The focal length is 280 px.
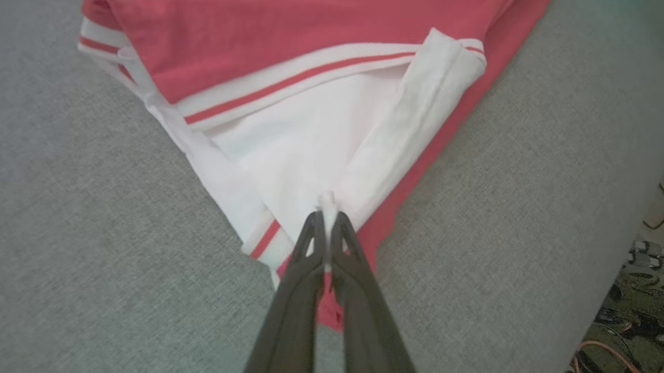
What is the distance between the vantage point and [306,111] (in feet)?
0.47

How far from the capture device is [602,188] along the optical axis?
0.655 feet

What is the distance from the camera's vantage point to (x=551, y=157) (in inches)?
7.65

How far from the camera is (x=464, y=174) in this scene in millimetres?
175

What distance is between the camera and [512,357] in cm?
15.2

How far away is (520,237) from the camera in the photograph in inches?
6.78

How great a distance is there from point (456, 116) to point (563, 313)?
14.0 centimetres

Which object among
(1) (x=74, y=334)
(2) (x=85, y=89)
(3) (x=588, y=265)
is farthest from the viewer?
(3) (x=588, y=265)

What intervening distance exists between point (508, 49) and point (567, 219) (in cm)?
12.6

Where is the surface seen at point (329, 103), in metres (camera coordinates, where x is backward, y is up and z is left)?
(-0.146, 0.043, 0.001)

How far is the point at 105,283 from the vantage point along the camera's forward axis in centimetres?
12.0

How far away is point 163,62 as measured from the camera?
0.427 feet

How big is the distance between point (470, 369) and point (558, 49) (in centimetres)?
25.2

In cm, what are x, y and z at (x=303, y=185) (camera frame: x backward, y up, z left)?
(-13.2, 0.0, 1.3)

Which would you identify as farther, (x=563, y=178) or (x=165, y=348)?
(x=563, y=178)

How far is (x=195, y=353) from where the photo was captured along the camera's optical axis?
0.12 meters

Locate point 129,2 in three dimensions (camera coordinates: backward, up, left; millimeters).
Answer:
(-124, 85, 93)

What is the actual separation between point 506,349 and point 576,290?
66 millimetres

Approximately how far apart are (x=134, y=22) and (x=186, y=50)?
0.078 ft

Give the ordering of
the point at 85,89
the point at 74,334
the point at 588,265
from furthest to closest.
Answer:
1. the point at 588,265
2. the point at 85,89
3. the point at 74,334

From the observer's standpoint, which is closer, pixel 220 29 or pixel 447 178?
pixel 220 29

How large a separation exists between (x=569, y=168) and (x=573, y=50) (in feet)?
0.37
